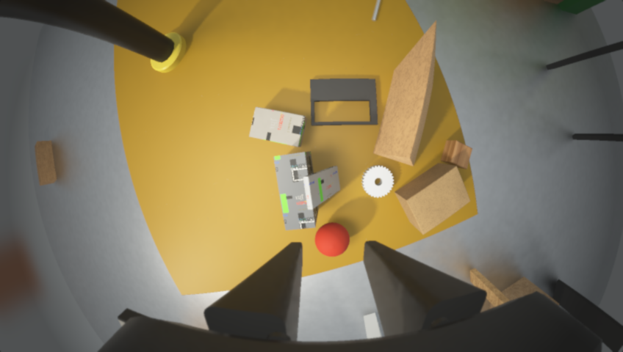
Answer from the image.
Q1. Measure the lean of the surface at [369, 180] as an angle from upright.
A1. ~90°

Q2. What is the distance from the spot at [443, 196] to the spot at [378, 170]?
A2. ~11 cm

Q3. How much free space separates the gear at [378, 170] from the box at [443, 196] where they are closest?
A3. ~1 cm

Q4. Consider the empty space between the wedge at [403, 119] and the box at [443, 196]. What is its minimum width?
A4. ~2 cm

